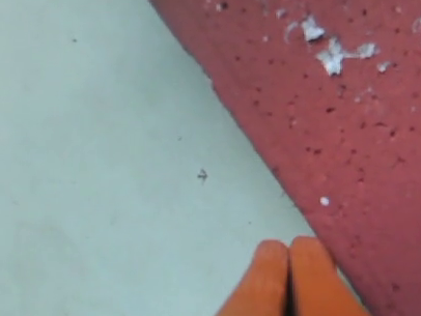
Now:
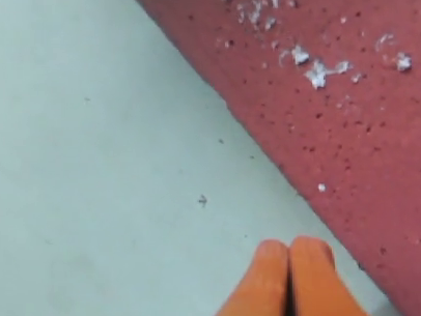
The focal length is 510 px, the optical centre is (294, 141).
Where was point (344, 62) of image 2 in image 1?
[370, 44]
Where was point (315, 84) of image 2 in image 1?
[329, 69]
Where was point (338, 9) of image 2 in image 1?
out of view
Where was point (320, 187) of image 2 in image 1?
[324, 200]
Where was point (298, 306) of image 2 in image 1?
on the gripper
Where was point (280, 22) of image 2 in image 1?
out of view
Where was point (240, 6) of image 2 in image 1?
out of view
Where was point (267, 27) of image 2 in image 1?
out of view
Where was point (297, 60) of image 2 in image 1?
[308, 36]
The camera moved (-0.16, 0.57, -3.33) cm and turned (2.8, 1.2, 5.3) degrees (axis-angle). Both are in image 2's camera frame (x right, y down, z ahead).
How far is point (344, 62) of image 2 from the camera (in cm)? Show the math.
Same point in image 1: (370, 44)
Lens distortion: small
With the camera's turn undone = (370, 44) rotated by (-2.8, -1.2, -5.3) degrees = (351, 64)
Parallax in x = 351 - 344 = 7 px, too small to triangulate
Depth ~ 15.0 cm
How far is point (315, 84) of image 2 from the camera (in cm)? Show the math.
Same point in image 1: (329, 69)
Lens distortion: small
With the camera's turn undone = (329, 69) rotated by (-2.8, -1.2, -5.3) degrees = (313, 92)
Parallax in y = 92 - 84 = 8 px, too small to triangulate
Depth ~ 15.3 cm
